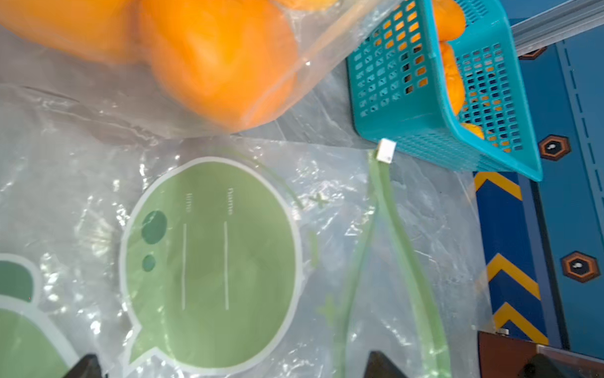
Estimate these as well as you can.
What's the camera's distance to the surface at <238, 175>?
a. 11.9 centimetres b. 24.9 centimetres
b
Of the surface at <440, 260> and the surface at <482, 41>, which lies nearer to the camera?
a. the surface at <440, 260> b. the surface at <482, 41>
a
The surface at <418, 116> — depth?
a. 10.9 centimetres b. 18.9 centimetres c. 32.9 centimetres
c
